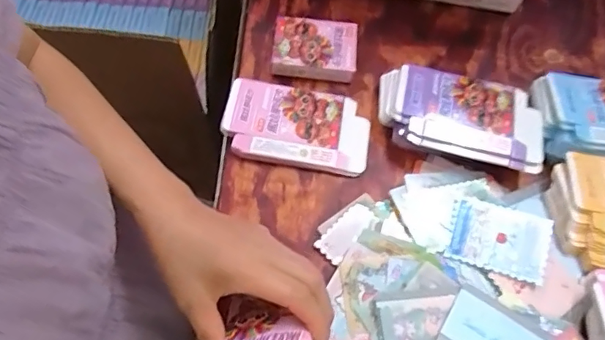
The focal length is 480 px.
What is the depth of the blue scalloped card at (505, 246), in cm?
44.8
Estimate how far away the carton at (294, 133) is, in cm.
50.0
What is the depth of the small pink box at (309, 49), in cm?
53.5
